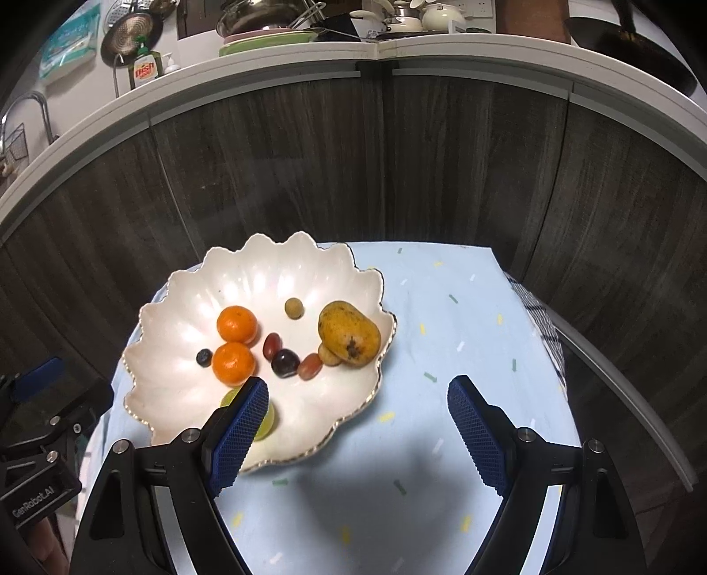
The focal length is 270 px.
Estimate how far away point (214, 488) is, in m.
0.057
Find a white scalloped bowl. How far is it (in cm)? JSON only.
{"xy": [172, 396], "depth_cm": 22.6}
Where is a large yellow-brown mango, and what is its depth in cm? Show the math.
Location: (347, 332)
Edges: (332, 352), (363, 315)
Size in the image = √((363 - 332)² + (352 - 315)²) = 48 px
Physical size ≈ 4.2 cm
Depth = focal length · physical size / size in the image = 270 · 4.2 / 48 = 23.6 cm
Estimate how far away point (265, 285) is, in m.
0.333
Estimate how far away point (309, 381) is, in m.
0.255
